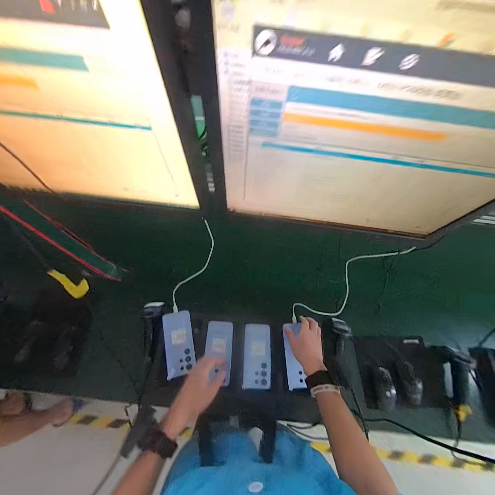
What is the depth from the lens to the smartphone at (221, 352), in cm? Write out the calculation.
Edge pixels: (227, 321), (223, 386)
Real size parallel to the image plane ≈ 18.8 cm
Size in pixels = √((227 - 223)² + (386 - 321)²) = 65 px
Focal length ≈ 220 px
Depth = focal length · real size / size in pixels = 220 · 18.8 / 65 = 63.6 cm
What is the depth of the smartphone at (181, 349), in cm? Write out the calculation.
Edge pixels: (176, 312), (181, 376)
Real size parallel to the image plane ≈ 18.6 cm
Size in pixels = √((181 - 176)² + (376 - 312)²) = 64 px
Depth = focal length · real size / size in pixels = 220 · 18.6 / 64 = 63.9 cm
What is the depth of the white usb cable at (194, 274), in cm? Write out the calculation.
Edge pixels: (210, 226), (174, 312)
Real size parallel to the image plane ≈ 25.9 cm
Size in pixels = √((210 - 174)² + (312 - 226)²) = 93 px
Depth = focal length · real size / size in pixels = 220 · 25.9 / 93 = 61.3 cm
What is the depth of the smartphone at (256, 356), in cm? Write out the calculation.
Edge pixels: (259, 323), (255, 390)
Real size parallel to the image plane ≈ 19.4 cm
Size in pixels = √((259 - 255)² + (390 - 323)²) = 67 px
Depth = focal length · real size / size in pixels = 220 · 19.4 / 67 = 63.7 cm
